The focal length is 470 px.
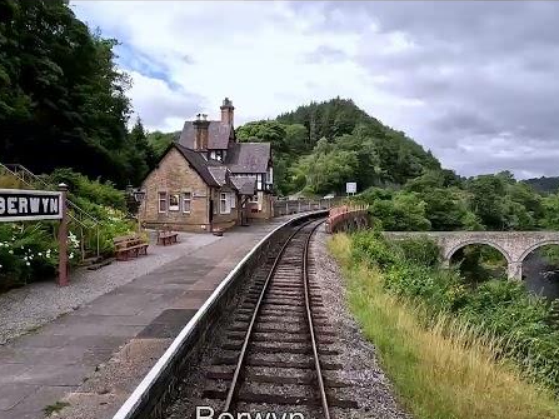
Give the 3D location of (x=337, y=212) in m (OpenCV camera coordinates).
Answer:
(3.95, 0.19, 32.66)

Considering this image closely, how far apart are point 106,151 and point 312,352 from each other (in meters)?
22.1

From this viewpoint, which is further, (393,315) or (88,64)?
(88,64)

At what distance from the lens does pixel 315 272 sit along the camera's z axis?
14300mm

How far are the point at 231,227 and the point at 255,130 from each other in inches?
1647

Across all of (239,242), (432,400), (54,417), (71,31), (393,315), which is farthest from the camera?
(71,31)

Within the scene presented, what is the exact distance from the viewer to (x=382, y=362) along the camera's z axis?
6533 millimetres

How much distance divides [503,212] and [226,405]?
193ft

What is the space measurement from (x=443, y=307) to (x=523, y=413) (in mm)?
6177

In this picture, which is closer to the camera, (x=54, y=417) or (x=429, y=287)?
(x=54, y=417)

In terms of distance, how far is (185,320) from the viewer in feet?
24.1

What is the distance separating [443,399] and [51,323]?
575cm

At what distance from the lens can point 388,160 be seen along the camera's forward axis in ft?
235

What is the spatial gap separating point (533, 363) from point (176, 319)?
599cm

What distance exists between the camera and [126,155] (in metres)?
30.0

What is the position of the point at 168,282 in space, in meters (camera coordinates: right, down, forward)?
(-2.60, 1.69, 10.74)

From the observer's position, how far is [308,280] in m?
12.6

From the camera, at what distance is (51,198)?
9279mm

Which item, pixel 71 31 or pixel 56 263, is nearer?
pixel 56 263

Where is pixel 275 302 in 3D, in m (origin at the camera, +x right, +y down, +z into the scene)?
(-0.08, 1.98, 9.93)

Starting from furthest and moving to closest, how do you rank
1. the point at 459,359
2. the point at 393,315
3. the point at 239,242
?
the point at 239,242, the point at 393,315, the point at 459,359

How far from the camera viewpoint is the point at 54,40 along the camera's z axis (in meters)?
24.6

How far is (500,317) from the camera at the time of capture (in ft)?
35.0
